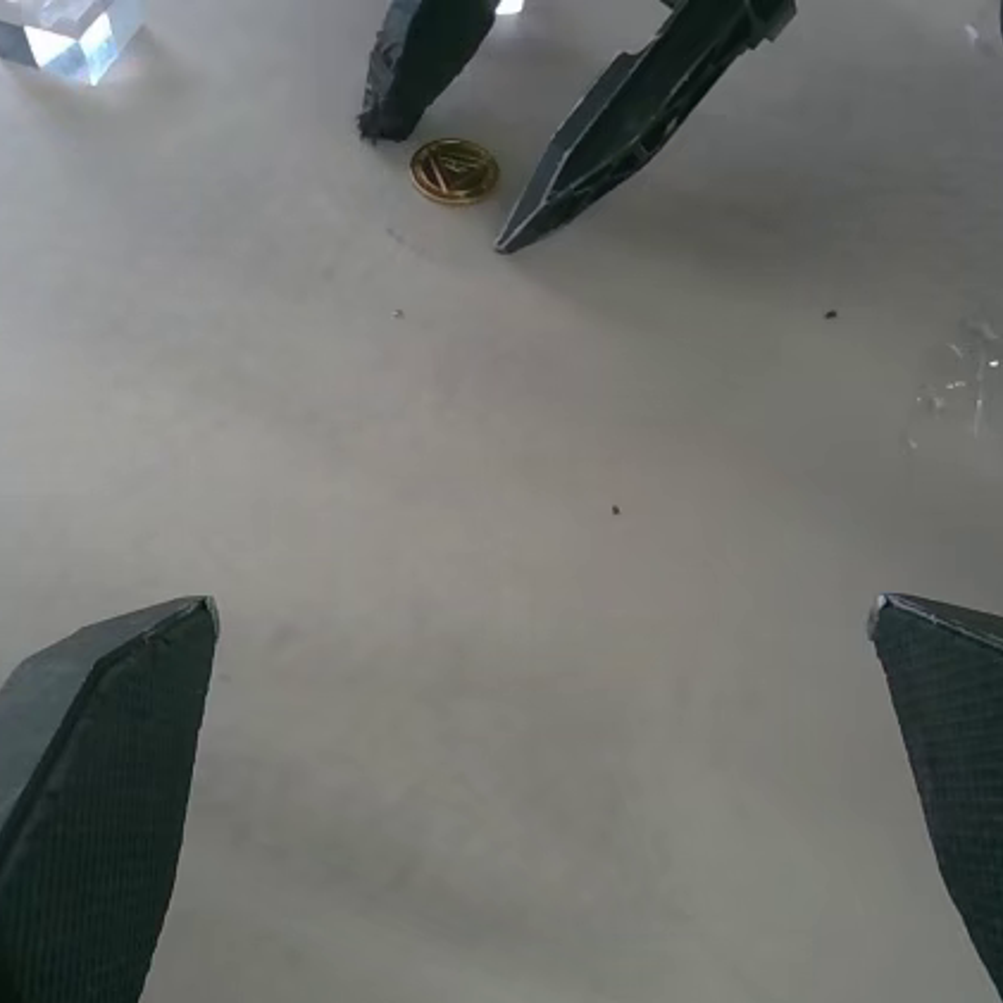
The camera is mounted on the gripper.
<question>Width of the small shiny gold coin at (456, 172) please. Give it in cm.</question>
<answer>2.2</answer>
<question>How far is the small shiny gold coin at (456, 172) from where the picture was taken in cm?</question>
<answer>23.2</answer>
